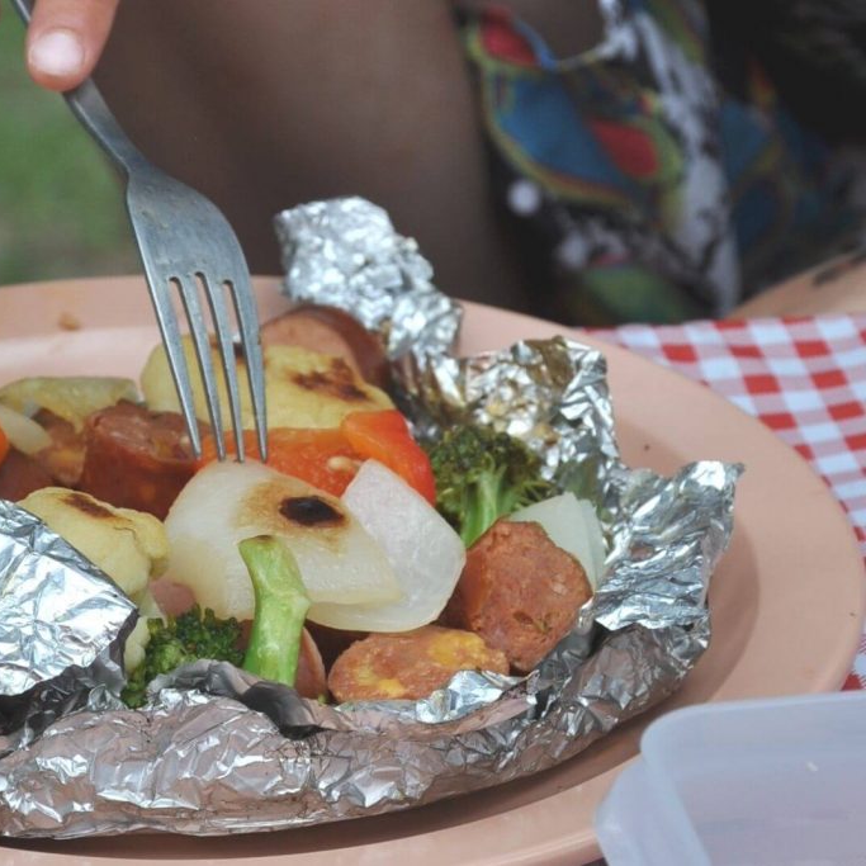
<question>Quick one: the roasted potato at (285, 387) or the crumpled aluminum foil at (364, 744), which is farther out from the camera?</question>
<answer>the roasted potato</answer>
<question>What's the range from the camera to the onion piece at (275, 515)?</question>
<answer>around 47.7 centimeters</answer>
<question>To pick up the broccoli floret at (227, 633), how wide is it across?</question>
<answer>around 2.9 centimeters</answer>
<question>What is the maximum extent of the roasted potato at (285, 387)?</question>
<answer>around 5.9 centimeters</answer>
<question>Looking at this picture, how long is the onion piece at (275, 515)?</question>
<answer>around 4.8 centimeters</answer>
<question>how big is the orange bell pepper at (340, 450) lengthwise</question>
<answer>around 5.0 centimeters</answer>
